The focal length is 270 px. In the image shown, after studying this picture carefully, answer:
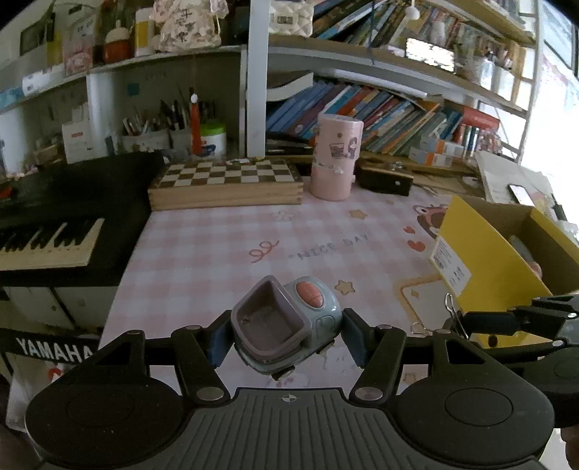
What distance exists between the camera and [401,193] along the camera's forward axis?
0.587 meters

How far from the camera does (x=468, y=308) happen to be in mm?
300

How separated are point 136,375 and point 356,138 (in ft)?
1.665

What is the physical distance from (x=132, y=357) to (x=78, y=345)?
0.836 m

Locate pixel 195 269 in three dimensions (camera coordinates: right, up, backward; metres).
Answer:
(-0.129, -0.028, -0.349)

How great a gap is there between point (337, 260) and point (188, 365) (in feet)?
1.069

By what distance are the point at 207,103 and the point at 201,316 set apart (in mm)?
665

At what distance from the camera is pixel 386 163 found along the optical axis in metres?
0.588

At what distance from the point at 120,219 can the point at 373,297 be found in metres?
0.411

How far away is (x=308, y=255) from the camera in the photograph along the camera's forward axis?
0.389m

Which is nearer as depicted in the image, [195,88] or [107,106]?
[107,106]

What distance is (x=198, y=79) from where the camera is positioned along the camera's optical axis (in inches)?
26.18

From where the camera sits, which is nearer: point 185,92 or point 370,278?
point 370,278

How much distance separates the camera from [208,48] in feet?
1.430

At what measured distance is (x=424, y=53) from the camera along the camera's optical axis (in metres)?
0.510

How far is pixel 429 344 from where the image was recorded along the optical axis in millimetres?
85

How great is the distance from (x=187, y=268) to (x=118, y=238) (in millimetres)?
137

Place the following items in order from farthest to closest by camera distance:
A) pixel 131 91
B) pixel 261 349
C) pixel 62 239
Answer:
pixel 131 91 > pixel 62 239 > pixel 261 349

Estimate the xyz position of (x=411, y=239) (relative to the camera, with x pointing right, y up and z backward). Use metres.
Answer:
(0.211, 0.016, -0.443)

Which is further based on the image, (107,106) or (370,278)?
(107,106)

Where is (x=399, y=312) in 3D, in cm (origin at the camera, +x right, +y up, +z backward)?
(13.4, -7.9, -30.9)

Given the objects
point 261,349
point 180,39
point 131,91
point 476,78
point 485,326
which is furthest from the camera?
point 131,91

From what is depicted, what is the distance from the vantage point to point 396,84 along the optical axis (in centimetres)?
58.4
